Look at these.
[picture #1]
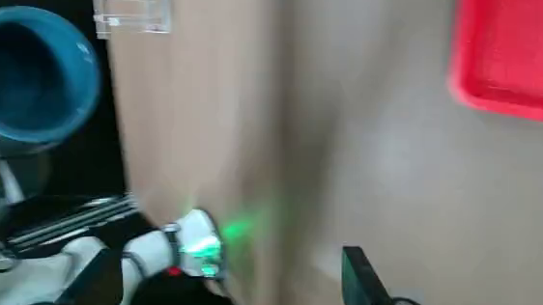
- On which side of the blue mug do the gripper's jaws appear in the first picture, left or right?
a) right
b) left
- a
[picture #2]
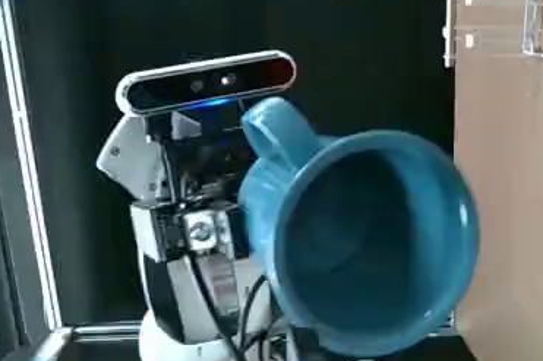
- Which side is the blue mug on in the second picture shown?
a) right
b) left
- a
